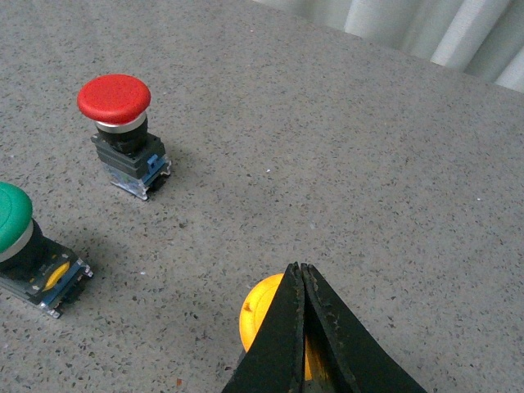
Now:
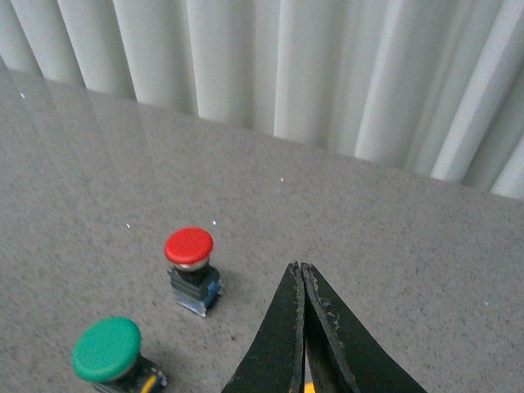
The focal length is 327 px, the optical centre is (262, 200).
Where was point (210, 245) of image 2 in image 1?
[146, 100]
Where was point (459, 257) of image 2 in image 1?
[454, 149]
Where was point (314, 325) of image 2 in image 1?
on the gripper
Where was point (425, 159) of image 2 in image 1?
[426, 40]
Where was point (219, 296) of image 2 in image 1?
[166, 177]
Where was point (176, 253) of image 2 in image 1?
[95, 105]
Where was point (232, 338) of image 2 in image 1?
[181, 225]
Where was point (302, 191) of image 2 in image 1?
[278, 64]
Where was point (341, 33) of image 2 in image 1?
out of view
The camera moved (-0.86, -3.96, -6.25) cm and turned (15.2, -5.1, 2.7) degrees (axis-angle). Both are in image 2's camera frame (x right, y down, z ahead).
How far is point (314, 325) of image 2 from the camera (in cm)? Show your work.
In image 1: it moves with the camera, so can't triangulate
Estimated depth ≈ 7.7 cm
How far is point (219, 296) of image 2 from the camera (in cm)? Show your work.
In image 1: (166, 177)
Lens distortion: small
Corrected for the turn = (166, 177) rotated by (-15.2, 5.1, -2.7) degrees = (197, 268)
Parallax in y = 268 - 296 = -28 px
Pixels from centre = 268 - 200 = 68 px
Depth = (focal length * move down - pixels from centre * move ahead) / parallax = (327 * (-3.96) - 68 * (-6.25)) / (-28) = (-1294.92 - (-425)) / (-28) = -869.92 / (-28) = 31.1 cm
